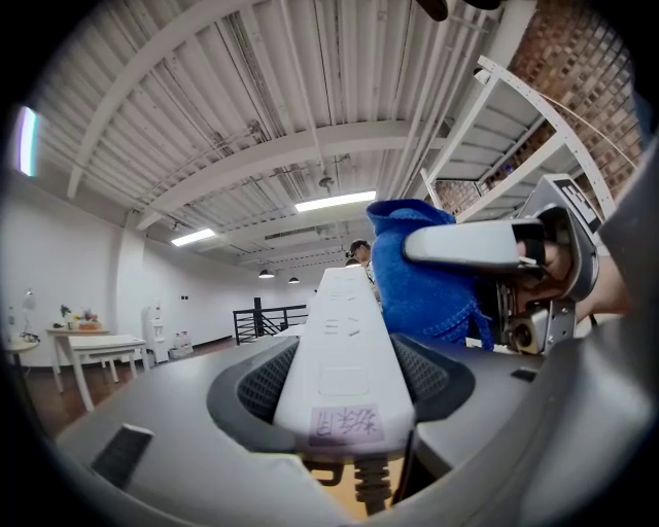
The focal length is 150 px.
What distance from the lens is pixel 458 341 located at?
0.080m

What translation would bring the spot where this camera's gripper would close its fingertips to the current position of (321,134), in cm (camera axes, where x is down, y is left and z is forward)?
(-142.4, 19.0, 130.5)

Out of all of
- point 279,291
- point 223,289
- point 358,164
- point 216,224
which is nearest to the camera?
point 358,164

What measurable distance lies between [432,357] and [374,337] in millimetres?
41

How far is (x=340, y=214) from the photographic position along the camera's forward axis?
119.58 inches

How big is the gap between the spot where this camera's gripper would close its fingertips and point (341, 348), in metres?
0.022

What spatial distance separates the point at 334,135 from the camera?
1400 millimetres

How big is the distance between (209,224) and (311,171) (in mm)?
2539

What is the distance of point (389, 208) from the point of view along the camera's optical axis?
12.5 centimetres

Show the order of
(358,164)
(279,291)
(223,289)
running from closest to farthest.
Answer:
1. (358,164)
2. (223,289)
3. (279,291)

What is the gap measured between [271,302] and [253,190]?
11.477ft

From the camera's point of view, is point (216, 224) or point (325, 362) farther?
point (216, 224)

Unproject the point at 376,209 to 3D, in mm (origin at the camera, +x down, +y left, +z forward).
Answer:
(-44, -33, 128)

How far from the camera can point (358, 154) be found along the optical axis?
6.191ft

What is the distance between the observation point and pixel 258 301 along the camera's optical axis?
3.635 meters

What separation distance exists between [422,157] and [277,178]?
2.108 m

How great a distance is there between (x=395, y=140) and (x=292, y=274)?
13.997 ft

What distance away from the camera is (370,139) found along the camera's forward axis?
1.377 metres

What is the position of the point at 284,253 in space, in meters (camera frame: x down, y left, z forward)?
(-0.184, 1.545, 4.326)

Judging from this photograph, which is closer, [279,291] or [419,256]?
[419,256]

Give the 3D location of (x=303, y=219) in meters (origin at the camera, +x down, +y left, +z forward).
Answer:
(-0.826, 0.718, 3.072)

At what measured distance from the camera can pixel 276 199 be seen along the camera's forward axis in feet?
8.450

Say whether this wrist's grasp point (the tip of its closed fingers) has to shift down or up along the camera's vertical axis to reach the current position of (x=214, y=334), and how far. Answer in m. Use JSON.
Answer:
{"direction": "down", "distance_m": 1.768}

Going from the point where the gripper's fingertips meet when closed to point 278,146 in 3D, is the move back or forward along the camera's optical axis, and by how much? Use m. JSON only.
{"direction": "forward", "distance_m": 1.342}

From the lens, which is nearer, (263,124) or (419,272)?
(419,272)

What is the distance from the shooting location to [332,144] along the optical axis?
4.595 feet

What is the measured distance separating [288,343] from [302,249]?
4358 mm
